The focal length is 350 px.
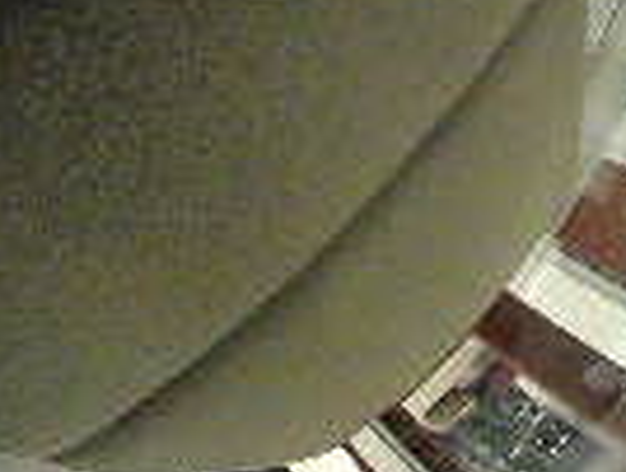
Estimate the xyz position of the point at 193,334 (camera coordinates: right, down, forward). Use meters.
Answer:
(-0.064, 0.057, 0.199)

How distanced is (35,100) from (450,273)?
380 mm

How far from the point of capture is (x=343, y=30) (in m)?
0.122

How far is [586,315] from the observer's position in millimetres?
3270

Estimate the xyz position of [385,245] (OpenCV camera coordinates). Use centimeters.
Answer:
(4.9, 0.8, 25.0)

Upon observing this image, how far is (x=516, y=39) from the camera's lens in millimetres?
203

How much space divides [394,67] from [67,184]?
0.147 metres

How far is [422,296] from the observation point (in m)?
0.364

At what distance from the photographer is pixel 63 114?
3.56 inches

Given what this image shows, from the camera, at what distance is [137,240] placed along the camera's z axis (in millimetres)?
138

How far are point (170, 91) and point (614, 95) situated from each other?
10.935 ft

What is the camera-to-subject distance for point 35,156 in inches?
3.71

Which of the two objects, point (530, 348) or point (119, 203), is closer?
point (119, 203)

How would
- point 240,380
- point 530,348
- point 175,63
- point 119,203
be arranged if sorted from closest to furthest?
1. point 175,63
2. point 119,203
3. point 240,380
4. point 530,348

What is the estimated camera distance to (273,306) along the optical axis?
222 mm

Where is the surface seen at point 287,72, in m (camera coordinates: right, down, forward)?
(-0.010, -0.060, 0.122)

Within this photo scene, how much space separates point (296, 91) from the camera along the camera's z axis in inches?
5.11

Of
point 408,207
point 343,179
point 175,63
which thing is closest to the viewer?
point 175,63

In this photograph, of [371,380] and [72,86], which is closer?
[72,86]

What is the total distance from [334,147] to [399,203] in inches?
3.26

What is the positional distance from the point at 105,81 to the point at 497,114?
264 millimetres

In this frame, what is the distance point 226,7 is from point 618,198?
4.081 meters

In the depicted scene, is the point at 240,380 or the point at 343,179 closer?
the point at 343,179
